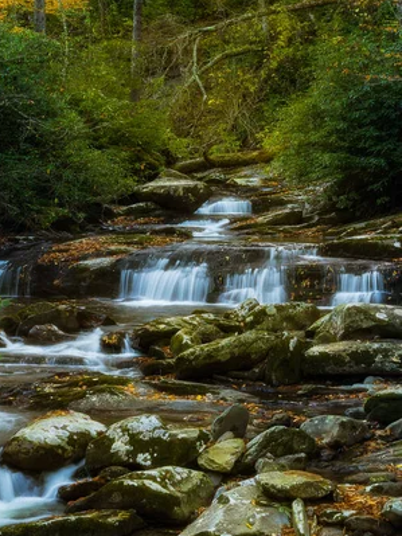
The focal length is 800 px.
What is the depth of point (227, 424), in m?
6.20
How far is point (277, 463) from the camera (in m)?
5.52
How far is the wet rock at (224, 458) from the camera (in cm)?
569.9
